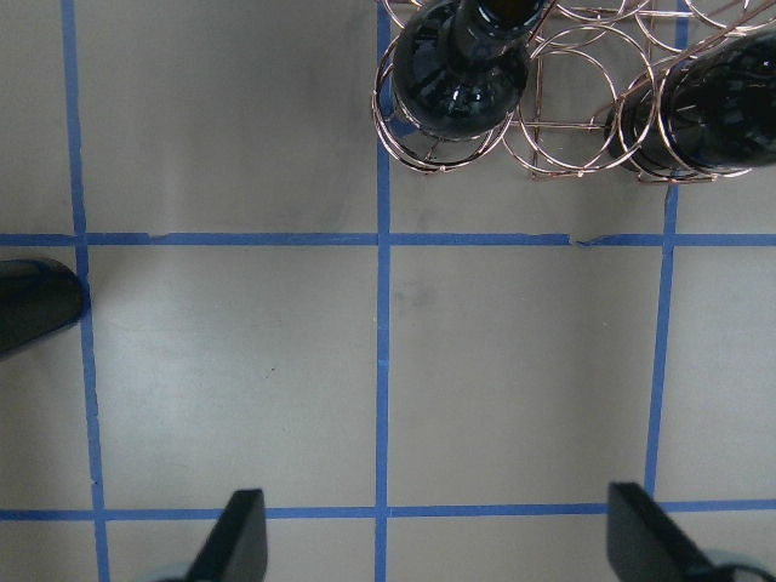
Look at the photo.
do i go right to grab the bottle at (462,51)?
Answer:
Yes
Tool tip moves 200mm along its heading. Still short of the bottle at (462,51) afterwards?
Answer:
No
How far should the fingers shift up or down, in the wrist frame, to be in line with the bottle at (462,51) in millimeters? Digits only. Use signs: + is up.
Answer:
+154
